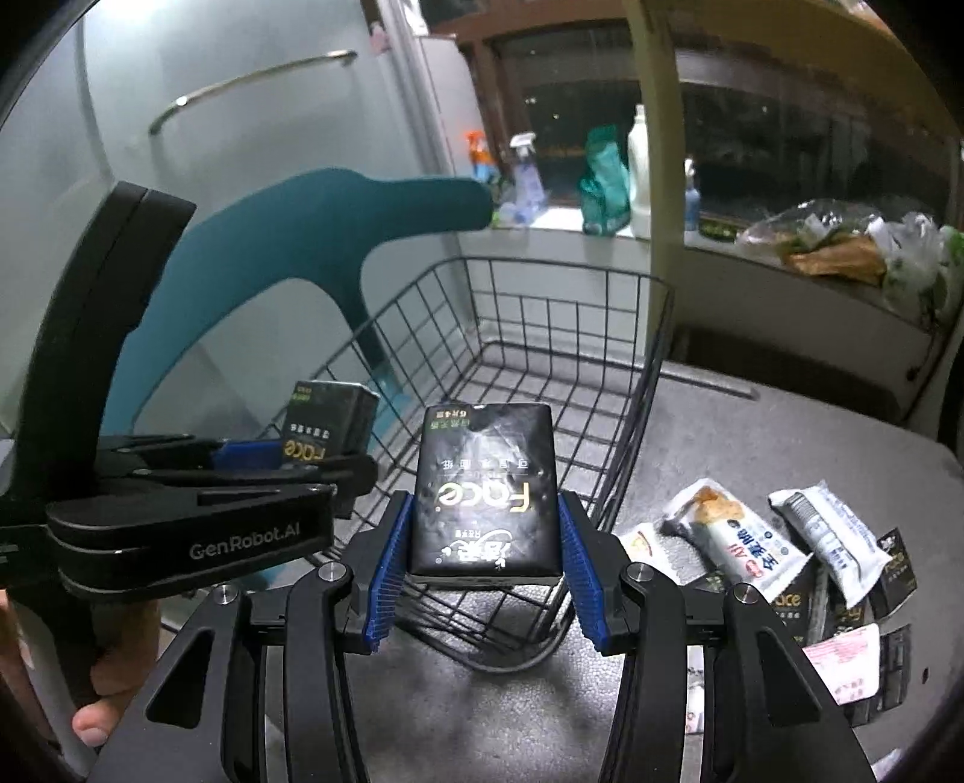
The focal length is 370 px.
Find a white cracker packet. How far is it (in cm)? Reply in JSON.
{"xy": [748, 547], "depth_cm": 17.1}
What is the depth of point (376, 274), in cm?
85.0
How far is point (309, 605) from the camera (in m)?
0.07
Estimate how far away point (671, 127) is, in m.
0.34
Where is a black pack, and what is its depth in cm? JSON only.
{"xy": [487, 504], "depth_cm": 11.4}
